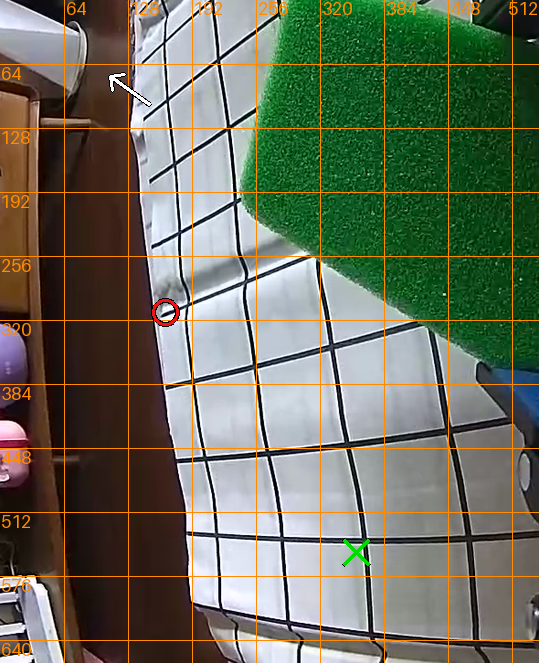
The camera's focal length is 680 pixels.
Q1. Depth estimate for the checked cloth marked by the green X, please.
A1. 257 mm.

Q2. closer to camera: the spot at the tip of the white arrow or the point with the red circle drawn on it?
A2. The point with the red circle drawn on it.

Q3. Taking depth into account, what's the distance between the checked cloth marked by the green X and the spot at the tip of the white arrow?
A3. 1479 mm.

